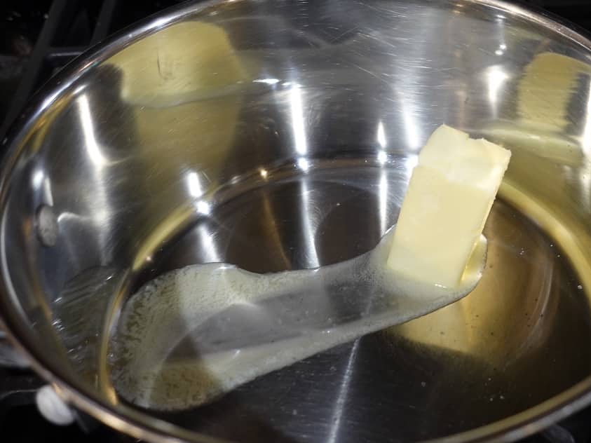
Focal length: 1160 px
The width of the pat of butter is 29 millimeters.
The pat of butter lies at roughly 410 millimeters from the camera.
